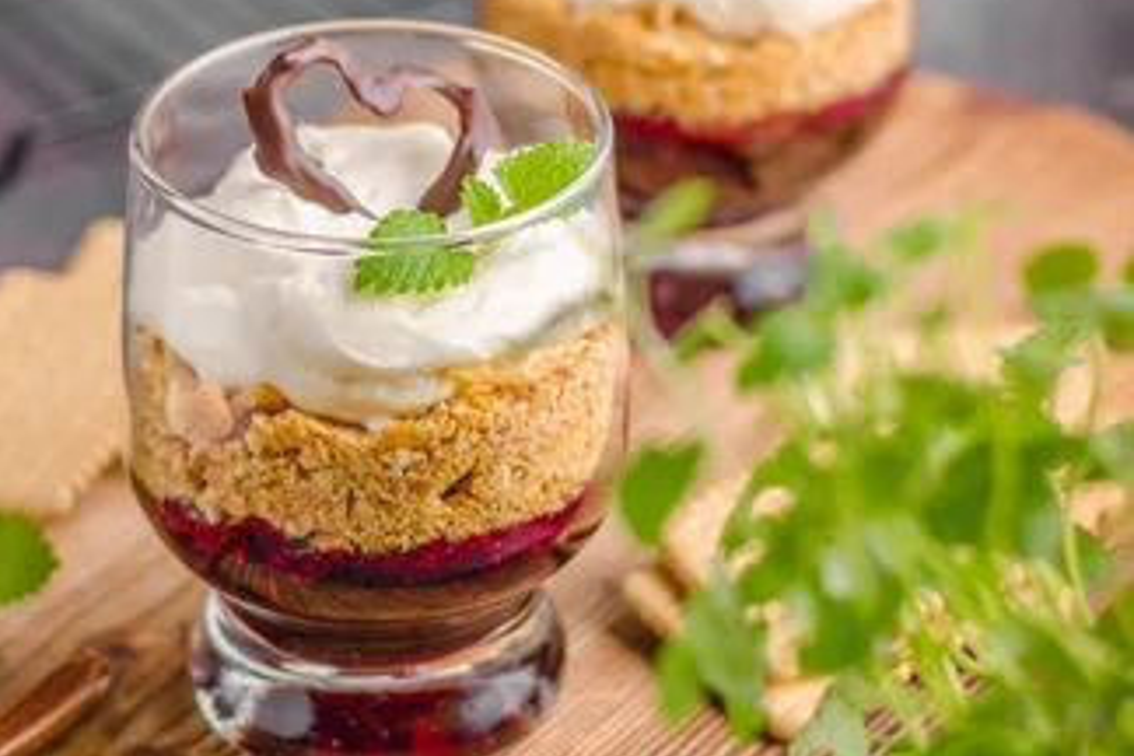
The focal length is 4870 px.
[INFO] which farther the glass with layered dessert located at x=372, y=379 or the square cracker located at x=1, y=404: the square cracker
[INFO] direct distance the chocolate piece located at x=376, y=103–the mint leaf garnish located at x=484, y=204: 1 in
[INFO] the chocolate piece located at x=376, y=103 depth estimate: 27 in
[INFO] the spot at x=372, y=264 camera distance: 26 in
